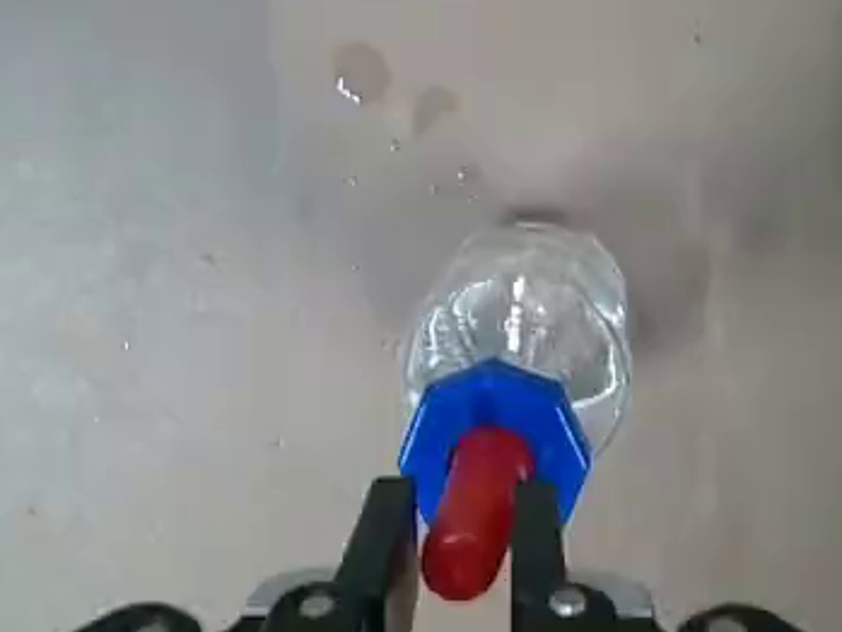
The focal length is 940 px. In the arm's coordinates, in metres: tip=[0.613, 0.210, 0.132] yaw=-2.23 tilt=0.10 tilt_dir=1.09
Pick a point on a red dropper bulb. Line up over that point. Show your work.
Red dropper bulb: at (459, 558)
Where the gripper would land: (468, 526)
Error right in the picture ≈ 0.002 m
Error up in the picture ≈ 0.001 m
Picture right, in the arm's axes = (cos(yaw), sin(yaw)) = (cos(-2.23), sin(-2.23)) = (-0.612, -0.790)
Picture up, in the arm's axes = (-sin(yaw), cos(yaw)) = (0.790, -0.612)
Move = error right × picture right + error up × picture up = 0.002 × (-0.612, -0.790) + 0.001 × (0.790, -0.612) = (0.000, -0.002) m
Target = tip + move = (0.613, 0.210) + (0.000, -0.002) = (0.613, 0.208) m
Distance to move = √(0.000² + (-0.002)²) = 0.002 m
Already lined up (within 0.02 m)? 0.002 < 0.02, so yes
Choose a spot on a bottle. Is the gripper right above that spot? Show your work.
Bottle: at (529, 297)
Where the gripper would land: (468, 526)
Error right in the picture ≈ 0.005 m
Error up in the picture ≈ 0.021 m
Picture right, in the arm's axes = (cos(yaw), sin(yaw)) = (cos(-2.23), sin(-2.23)) = (-0.612, -0.790)
Picture up, in the arm's axes = (-sin(yaw), cos(yaw)) = (0.790, -0.612)
Move = error right × picture right + error up × picture up = 0.005 × (-0.612, -0.790) + 0.021 × (0.790, -0.612) = (0.014, -0.017) m
Target = tip + move = (0.613, 0.210) + (0.014, -0.017) = (0.627, 0.193) m
Distance to move = √(0.014² + (-0.017)²) = 0.022 m
Lined up (within 0.02 m)? 0.022 ≥ 0.02, so no
